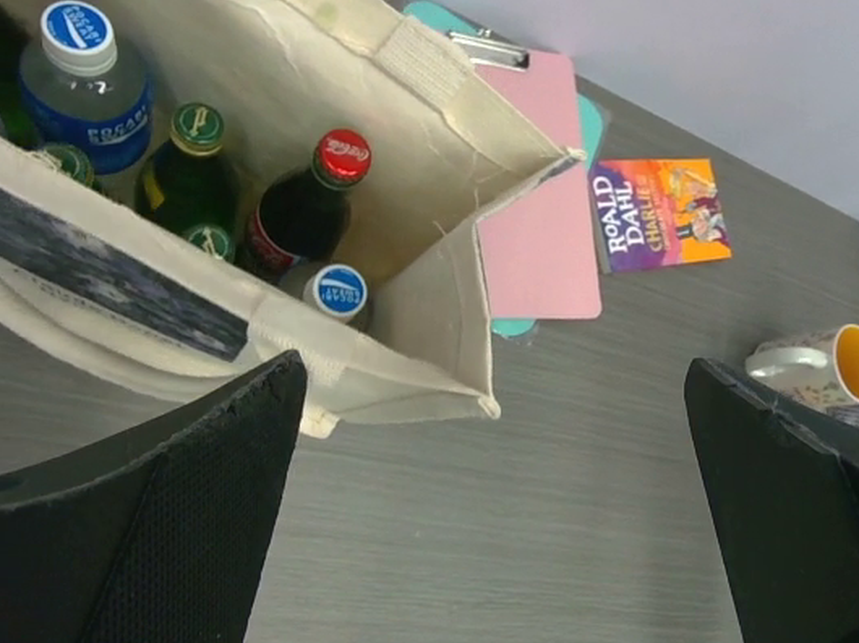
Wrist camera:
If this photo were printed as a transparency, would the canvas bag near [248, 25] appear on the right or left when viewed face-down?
Right
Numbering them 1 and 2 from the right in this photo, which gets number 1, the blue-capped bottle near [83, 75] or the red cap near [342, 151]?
The red cap
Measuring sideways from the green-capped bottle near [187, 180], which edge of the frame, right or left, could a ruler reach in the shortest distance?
Left
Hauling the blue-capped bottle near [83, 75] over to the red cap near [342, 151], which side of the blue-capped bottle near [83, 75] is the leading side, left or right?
Right
